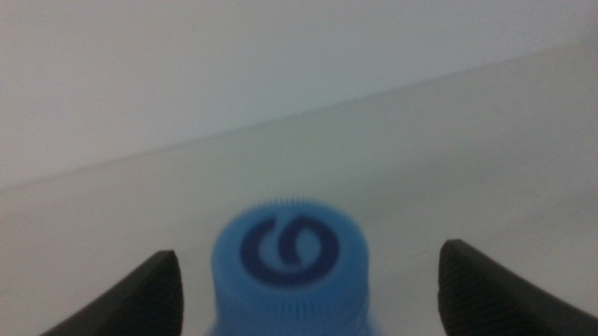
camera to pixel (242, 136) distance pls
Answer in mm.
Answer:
440 mm.
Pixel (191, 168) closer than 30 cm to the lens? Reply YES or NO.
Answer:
NO.
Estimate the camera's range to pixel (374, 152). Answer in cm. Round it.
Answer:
44 cm.
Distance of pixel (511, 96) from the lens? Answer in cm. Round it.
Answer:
55 cm.
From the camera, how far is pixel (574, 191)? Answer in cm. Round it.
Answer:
37 cm.
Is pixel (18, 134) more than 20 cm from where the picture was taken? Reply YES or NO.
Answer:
YES.
